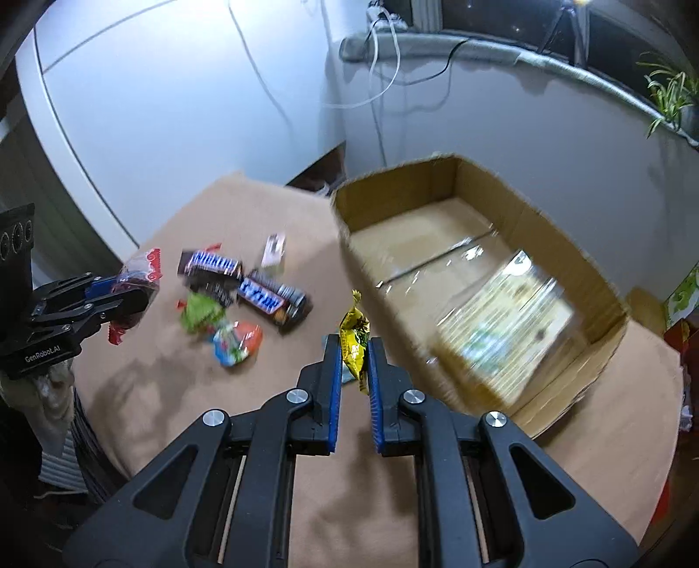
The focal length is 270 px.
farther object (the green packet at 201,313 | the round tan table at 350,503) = green packet
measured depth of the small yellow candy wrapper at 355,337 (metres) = 0.12
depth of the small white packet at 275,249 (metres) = 0.28
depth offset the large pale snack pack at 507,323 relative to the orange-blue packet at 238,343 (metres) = -0.05
